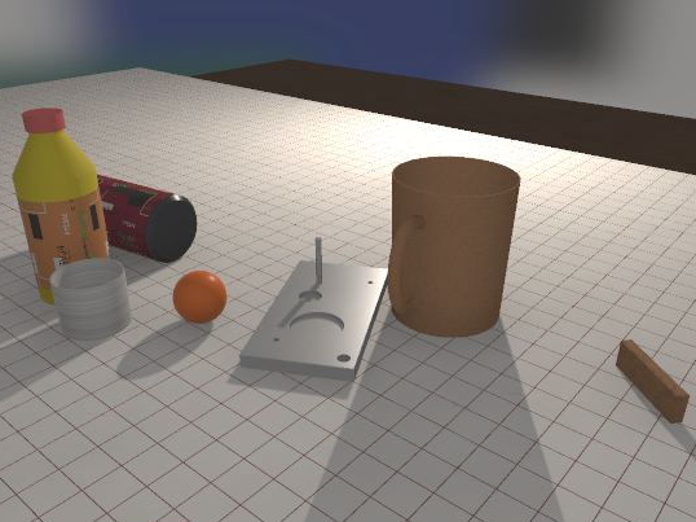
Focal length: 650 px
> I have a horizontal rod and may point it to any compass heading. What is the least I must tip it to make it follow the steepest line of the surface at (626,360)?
90°
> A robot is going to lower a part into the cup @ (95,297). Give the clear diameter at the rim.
2.1 inches
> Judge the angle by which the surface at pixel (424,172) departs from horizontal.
88°
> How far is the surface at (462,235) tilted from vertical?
2°
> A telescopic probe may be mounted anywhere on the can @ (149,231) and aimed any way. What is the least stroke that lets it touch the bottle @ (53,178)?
0.9 inches
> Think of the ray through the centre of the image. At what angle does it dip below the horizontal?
26°
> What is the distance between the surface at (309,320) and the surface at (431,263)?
4.3 inches
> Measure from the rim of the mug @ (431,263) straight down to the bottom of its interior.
4.5 inches
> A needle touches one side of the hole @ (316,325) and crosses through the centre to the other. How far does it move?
1.7 inches
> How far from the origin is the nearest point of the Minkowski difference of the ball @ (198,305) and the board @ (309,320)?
1.3 inches
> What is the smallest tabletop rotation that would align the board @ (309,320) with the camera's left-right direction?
78°
